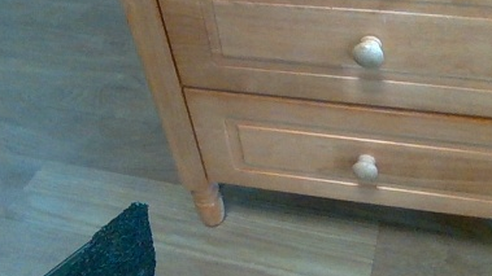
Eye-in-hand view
To grasp the top drawer located at <390, 39>, the jaws have to slide right.
Only counting the approach direction, the top drawer located at <390, 39> is forward of the fingertip plane by 314 millimetres.
